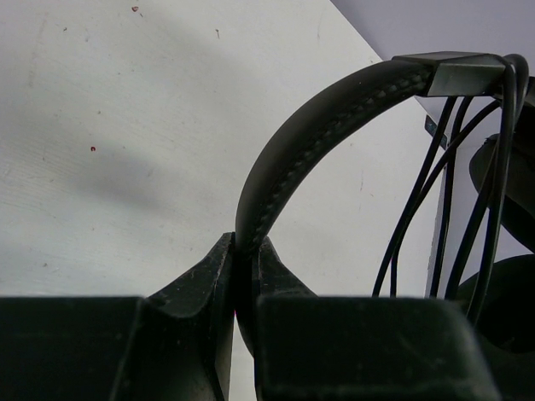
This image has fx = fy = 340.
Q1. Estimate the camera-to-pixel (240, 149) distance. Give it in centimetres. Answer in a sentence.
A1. Pixel (240, 149) appears at a camera distance of 39.5 cm.

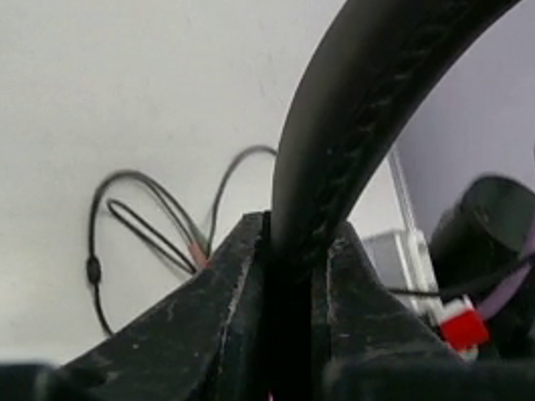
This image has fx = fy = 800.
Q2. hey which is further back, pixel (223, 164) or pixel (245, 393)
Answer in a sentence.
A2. Ranking pixel (223, 164) and pixel (245, 393) by depth, the farther comes out as pixel (223, 164).

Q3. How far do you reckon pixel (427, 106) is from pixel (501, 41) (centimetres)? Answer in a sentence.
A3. Going straight from pixel (427, 106) to pixel (501, 41) covers 12.4 cm.

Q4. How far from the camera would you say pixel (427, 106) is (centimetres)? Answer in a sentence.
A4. The range from the camera to pixel (427, 106) is 97.0 cm.

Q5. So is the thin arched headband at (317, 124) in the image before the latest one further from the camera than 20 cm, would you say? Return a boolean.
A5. false

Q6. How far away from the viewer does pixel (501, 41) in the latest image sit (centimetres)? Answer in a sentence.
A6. Pixel (501, 41) in the latest image lies at roughly 89.8 cm from the camera.

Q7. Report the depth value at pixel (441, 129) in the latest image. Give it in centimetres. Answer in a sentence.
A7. The distance from the camera to pixel (441, 129) in the latest image is 95.8 cm.

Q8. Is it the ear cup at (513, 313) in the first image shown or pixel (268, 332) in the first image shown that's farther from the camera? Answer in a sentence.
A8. Of the ear cup at (513, 313) in the first image shown and pixel (268, 332) in the first image shown, the more distant from the viewpoint is the ear cup at (513, 313) in the first image shown.

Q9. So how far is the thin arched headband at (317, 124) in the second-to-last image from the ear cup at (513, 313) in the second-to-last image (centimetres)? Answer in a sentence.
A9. The ear cup at (513, 313) in the second-to-last image lies at a distance from the thin arched headband at (317, 124) in the second-to-last image of about 14.3 cm.

